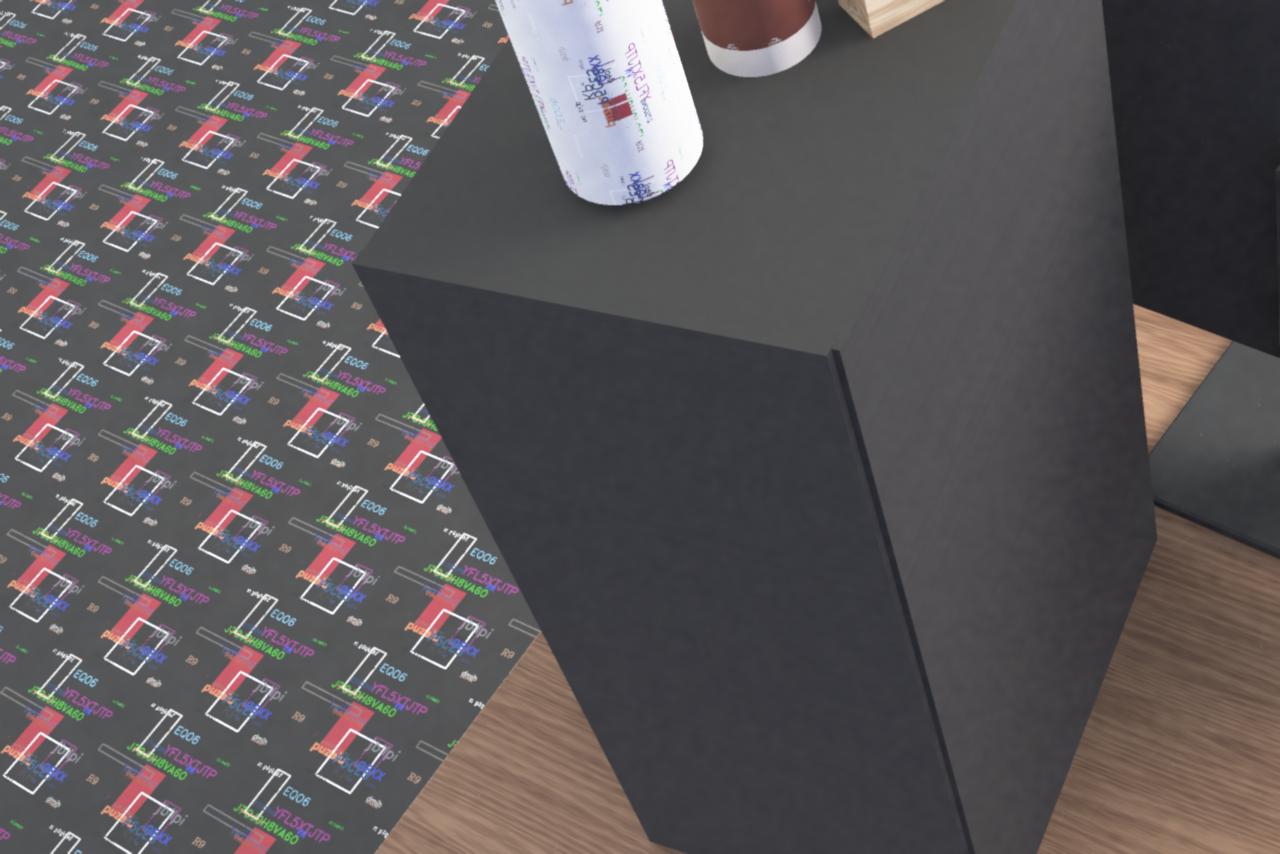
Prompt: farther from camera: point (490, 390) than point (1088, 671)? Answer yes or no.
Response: no

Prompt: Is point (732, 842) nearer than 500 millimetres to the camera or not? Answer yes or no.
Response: no

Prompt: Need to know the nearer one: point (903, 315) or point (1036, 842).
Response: point (903, 315)

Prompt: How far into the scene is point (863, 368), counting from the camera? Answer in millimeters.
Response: 803

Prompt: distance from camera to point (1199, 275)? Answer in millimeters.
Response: 1258

